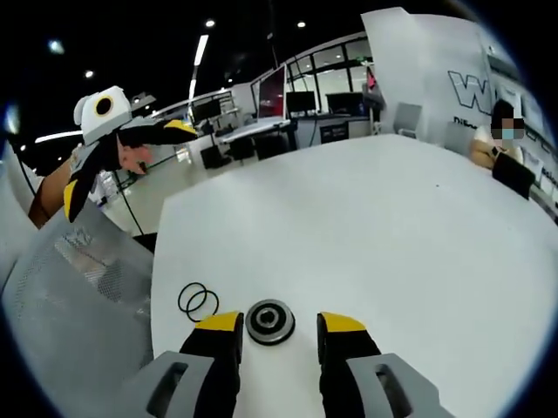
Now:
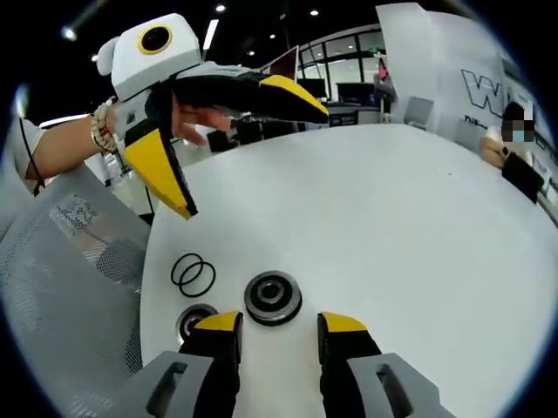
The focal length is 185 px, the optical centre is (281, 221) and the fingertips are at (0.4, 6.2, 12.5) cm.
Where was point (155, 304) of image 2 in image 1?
[165, 328]
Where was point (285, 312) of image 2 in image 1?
[281, 334]
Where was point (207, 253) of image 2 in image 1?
[210, 282]
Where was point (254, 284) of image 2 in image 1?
[253, 311]
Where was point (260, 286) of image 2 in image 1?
[258, 313]
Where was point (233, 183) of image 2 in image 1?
[228, 208]
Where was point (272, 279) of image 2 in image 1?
[268, 307]
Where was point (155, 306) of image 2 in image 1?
[165, 331]
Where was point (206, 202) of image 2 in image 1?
[203, 226]
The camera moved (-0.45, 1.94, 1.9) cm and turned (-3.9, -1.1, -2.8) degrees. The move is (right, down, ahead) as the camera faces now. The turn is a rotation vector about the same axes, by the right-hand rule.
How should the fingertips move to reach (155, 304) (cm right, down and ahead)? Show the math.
Same point in image 1: (165, 328)
Lens distortion: too large to triangulate
Estimated depth: about 14.3 cm
Right of the camera: about -12.9 cm
Down from the camera: about 8.5 cm
From the fingertips = (right, down, depth) - fingertips = (-12.9, 8.5, 14.3) - (0.4, 6.2, 12.5) = (-13.3, 2.3, 1.8) cm
Between the fingers? no
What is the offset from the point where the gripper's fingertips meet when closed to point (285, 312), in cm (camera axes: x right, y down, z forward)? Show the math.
Same point in image 1: (281, 334)
Lens distortion: too large to triangulate
Estimated depth: about 11.7 cm
Right of the camera: about 0.3 cm
Down from the camera: about 6.3 cm
From the fingertips = (right, down, depth) - fingertips = (0.3, 6.3, 11.7) - (0.4, 6.2, 12.5) = (-0.1, 0.1, -0.8) cm
Between the fingers? yes
